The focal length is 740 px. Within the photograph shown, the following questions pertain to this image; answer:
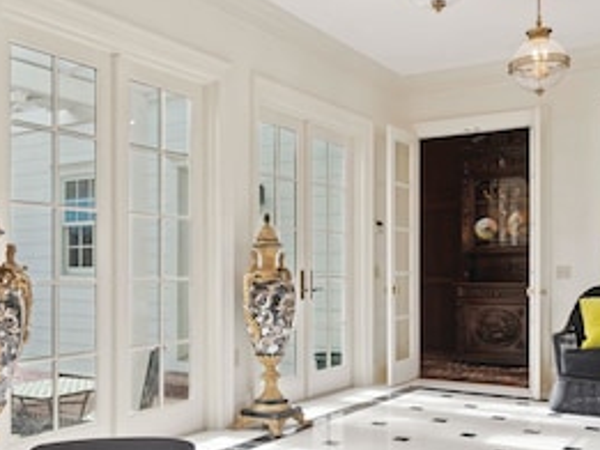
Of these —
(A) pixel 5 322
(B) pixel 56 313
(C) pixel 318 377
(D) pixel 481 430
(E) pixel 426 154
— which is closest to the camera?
(A) pixel 5 322

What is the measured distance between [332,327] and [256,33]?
7.84ft

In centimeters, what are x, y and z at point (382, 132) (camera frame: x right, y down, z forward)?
(72, -80, 639)

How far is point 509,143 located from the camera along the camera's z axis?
8033mm

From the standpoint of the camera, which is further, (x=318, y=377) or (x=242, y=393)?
(x=318, y=377)

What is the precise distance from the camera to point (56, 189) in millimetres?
3673

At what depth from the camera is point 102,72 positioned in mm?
3925

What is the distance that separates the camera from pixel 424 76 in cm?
648

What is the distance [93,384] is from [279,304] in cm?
126

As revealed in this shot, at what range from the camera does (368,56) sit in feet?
19.6

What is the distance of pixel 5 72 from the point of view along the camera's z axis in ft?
11.0

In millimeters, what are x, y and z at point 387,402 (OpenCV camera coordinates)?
(647, 1319, 5382)

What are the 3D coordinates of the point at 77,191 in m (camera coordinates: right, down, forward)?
(-1.13, -0.17, 3.78)

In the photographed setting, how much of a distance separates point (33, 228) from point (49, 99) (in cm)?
64

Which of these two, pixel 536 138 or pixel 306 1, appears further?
pixel 536 138

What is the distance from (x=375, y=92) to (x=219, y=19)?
2097 mm

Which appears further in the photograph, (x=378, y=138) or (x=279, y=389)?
(x=378, y=138)

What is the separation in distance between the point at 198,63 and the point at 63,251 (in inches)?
55.6

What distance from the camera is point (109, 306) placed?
12.7ft

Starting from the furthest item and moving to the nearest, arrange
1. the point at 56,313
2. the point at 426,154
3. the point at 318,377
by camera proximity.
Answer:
the point at 426,154 → the point at 318,377 → the point at 56,313

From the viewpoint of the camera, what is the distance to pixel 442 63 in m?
6.14

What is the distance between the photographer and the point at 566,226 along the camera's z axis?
19.1ft

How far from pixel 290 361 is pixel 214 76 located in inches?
84.8
